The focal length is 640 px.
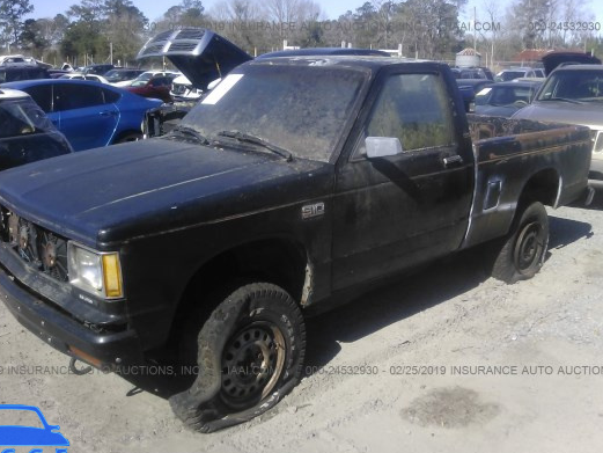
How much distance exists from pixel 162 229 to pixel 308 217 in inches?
36.3

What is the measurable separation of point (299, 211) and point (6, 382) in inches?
82.7

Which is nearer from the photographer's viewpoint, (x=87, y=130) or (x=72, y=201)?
(x=72, y=201)

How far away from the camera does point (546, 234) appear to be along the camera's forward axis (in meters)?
5.99

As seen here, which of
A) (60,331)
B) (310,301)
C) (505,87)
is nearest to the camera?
(60,331)

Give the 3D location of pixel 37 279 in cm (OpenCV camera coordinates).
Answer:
(-140, 28, 336)

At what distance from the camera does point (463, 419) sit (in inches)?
144

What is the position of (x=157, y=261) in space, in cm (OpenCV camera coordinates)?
(-67, 16, 298)

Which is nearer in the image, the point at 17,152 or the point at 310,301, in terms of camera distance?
the point at 310,301

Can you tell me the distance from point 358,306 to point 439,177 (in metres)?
1.38

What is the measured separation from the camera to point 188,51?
8.95 m

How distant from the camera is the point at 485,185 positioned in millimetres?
4846

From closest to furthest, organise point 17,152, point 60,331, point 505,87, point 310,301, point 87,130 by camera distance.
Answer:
1. point 60,331
2. point 310,301
3. point 17,152
4. point 87,130
5. point 505,87

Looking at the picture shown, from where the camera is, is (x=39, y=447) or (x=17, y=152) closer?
(x=39, y=447)

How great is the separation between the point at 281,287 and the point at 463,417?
1.29 metres

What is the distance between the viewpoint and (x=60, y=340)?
3.11 metres

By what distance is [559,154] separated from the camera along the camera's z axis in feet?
18.7

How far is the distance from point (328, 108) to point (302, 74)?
0.44m

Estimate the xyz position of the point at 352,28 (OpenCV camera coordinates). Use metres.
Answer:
(3.71, -14.44, 46.53)

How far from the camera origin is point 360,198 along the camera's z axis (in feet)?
12.7

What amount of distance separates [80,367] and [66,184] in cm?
131

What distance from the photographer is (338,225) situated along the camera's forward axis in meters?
3.77

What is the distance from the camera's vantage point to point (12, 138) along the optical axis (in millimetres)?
6505
